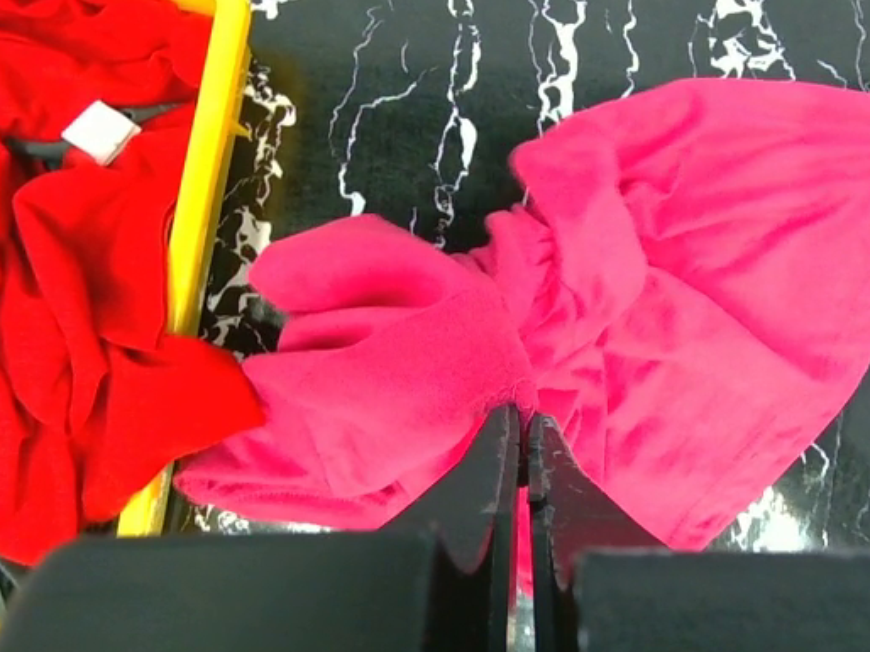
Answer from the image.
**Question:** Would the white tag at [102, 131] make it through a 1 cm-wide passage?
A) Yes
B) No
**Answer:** B) No

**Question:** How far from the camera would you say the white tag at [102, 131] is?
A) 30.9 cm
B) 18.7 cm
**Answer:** A) 30.9 cm

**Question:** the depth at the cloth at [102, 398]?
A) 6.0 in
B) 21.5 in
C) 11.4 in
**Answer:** C) 11.4 in

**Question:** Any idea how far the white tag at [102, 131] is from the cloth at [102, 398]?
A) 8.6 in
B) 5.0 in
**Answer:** B) 5.0 in

